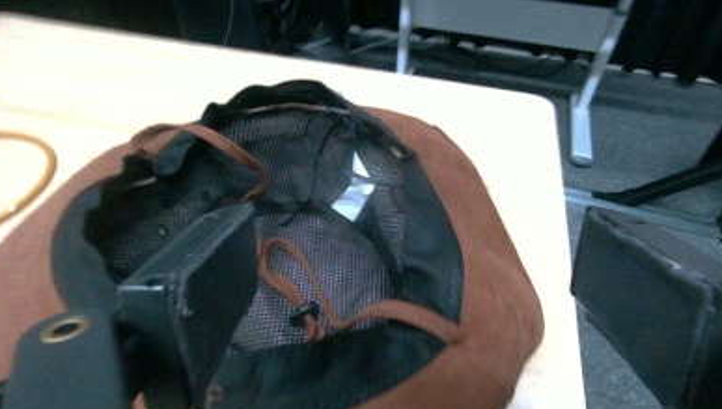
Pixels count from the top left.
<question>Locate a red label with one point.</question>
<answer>I don't see any red label in this image.</answer>
